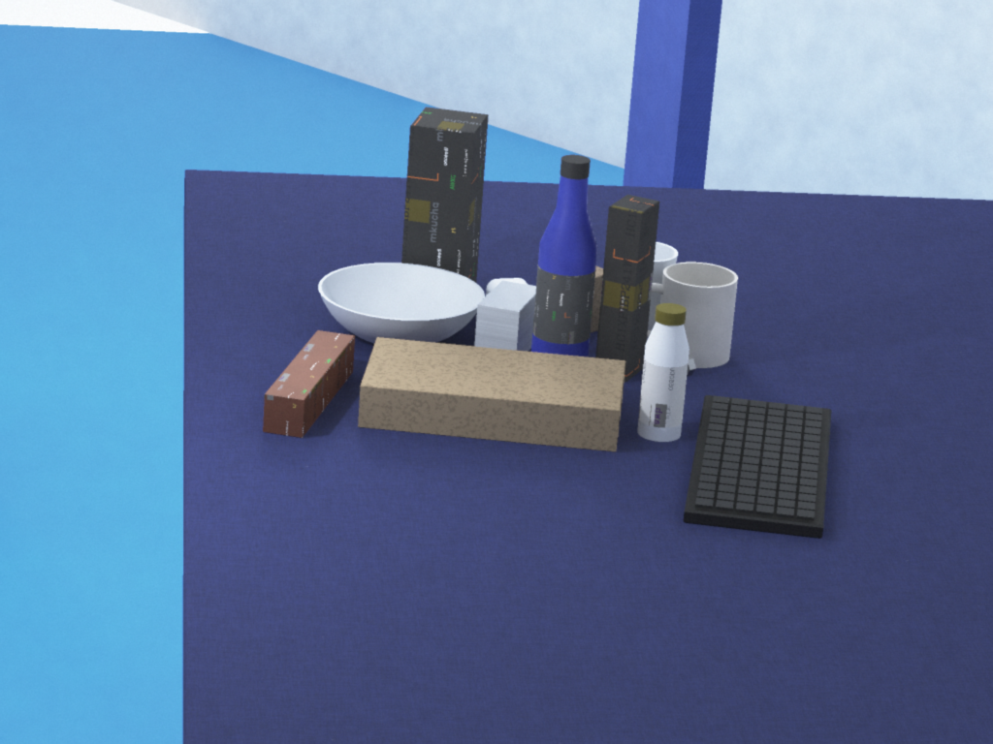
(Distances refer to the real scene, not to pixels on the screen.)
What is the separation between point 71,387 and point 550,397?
8.253ft

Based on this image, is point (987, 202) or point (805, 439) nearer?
point (805, 439)

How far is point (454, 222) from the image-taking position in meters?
3.303

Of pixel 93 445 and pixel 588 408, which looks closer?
pixel 588 408

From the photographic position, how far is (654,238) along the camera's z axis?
10.354 feet

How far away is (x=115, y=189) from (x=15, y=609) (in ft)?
6.641

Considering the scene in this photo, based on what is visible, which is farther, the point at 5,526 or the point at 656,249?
the point at 5,526

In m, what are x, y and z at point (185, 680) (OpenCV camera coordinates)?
(-0.253, 0.252, 2.484)

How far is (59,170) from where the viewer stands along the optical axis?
6521 mm

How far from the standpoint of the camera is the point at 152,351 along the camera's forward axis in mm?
5575

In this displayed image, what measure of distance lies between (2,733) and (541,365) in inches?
55.98

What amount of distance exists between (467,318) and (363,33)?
415.2 cm

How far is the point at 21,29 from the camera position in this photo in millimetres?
7545

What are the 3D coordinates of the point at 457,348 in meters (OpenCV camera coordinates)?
(-0.040, -0.024, 3.106)

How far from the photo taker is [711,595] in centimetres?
270.5

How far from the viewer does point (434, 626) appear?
8.556ft

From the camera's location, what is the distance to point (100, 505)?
4.923 metres
